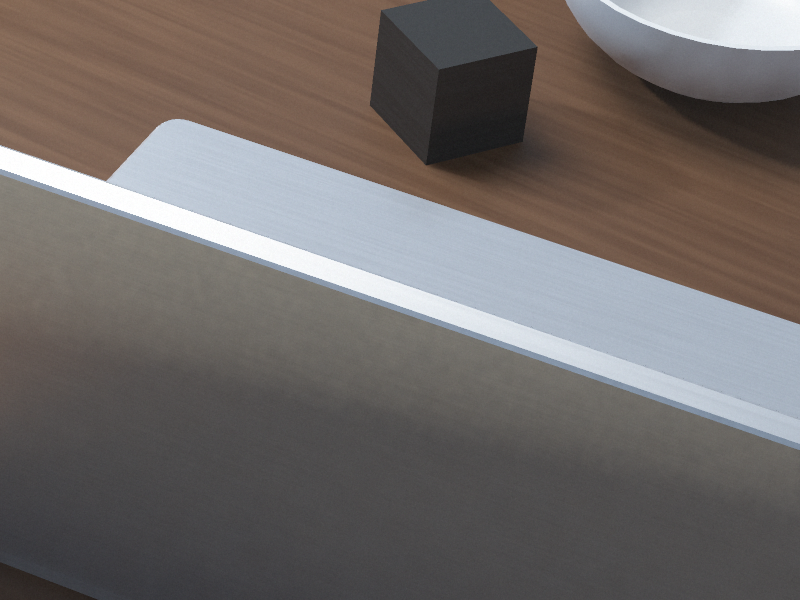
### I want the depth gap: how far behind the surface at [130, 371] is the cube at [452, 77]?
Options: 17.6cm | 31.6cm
31.6cm

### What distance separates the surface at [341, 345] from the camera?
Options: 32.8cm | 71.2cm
71.2cm

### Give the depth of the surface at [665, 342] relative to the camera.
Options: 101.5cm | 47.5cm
101.5cm

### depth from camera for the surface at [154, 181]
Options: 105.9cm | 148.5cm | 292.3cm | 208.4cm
105.9cm

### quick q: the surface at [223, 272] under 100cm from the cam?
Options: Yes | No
Yes

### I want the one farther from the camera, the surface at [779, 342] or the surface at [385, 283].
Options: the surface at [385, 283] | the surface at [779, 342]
the surface at [779, 342]

